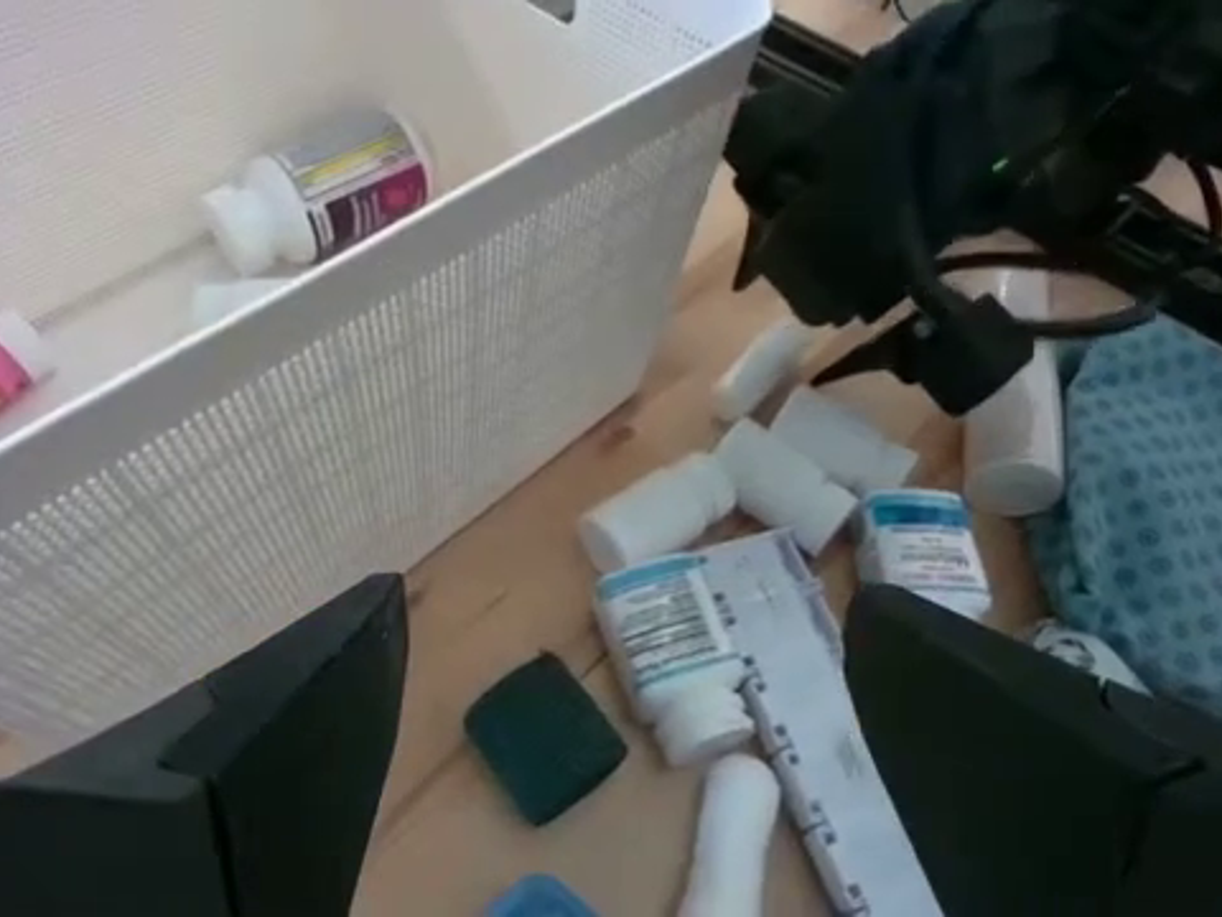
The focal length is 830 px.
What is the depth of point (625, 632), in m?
0.35
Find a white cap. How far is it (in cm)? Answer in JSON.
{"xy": [11, 329], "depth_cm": 43.7}
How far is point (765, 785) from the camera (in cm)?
33.1
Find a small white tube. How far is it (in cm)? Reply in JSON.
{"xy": [739, 788], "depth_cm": 33.1}
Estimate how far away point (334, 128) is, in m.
0.50
